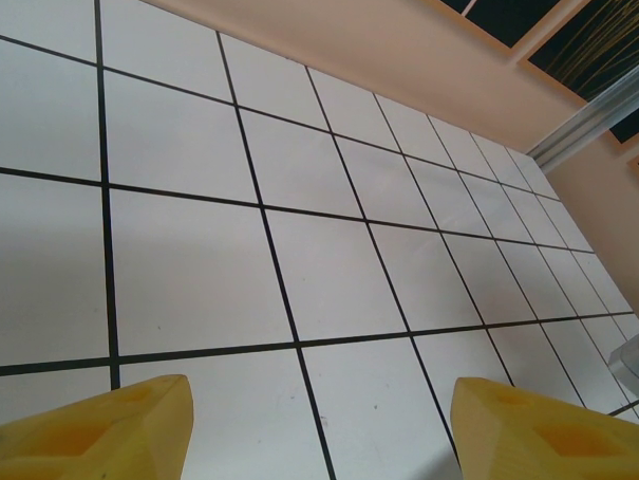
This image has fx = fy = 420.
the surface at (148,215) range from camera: 23 centimetres
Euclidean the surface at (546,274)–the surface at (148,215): 46 centimetres
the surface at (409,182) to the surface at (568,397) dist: 25 centimetres
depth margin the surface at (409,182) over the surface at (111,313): 24 centimetres
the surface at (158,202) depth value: 24 centimetres
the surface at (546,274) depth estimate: 50 centimetres
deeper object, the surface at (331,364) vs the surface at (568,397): the surface at (568,397)
